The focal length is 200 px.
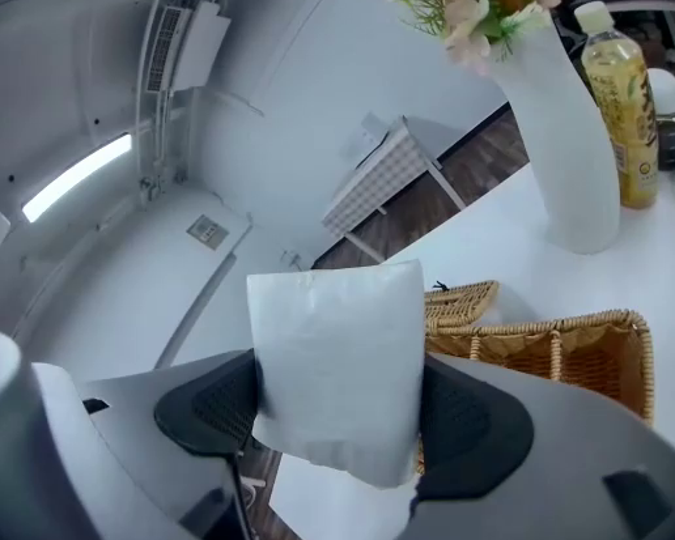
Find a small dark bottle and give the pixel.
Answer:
(669, 114)

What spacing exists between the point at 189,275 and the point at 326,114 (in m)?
2.665

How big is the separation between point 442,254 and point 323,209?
258.7 cm

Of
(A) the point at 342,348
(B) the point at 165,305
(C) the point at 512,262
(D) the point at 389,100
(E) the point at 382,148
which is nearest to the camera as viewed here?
(A) the point at 342,348

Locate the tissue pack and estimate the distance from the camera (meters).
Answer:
(343,370), 0.069 meters

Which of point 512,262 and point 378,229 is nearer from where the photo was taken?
point 512,262

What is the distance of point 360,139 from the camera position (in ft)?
4.622

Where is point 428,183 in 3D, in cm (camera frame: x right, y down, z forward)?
(100.2, -93.6, 193.4)

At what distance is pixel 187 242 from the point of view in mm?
2446

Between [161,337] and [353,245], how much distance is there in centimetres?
279.5

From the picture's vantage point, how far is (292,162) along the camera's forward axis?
229.6 cm

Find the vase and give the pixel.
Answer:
[565,143]

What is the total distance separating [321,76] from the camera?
4.843ft

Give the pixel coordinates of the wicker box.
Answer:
(557, 345)

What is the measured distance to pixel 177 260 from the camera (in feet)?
7.453

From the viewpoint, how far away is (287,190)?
8.621 ft

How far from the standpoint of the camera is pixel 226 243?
284.2 cm

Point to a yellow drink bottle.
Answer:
[618, 103]

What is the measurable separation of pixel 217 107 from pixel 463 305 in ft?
10.316

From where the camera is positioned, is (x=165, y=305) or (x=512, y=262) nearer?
(x=512, y=262)

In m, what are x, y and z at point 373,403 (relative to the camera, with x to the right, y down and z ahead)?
(0.014, 0.052, 0.069)

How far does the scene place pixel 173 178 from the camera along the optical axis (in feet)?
8.067
